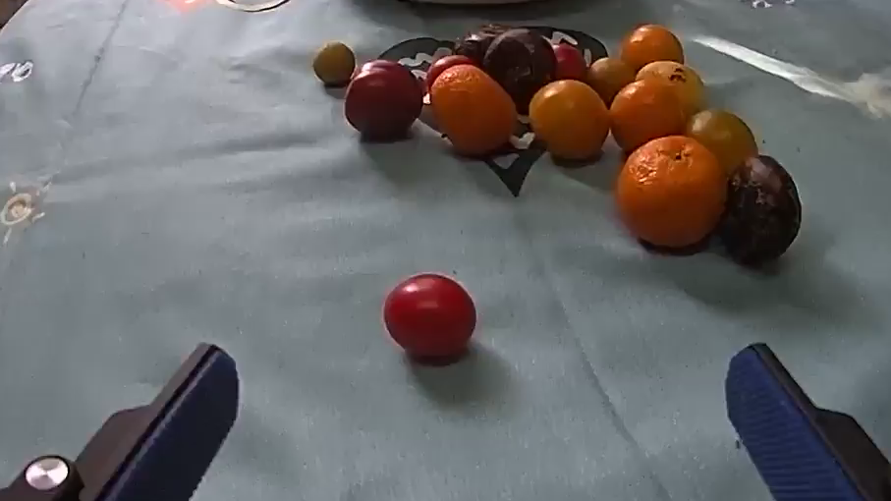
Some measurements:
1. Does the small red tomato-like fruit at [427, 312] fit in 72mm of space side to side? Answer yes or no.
Yes
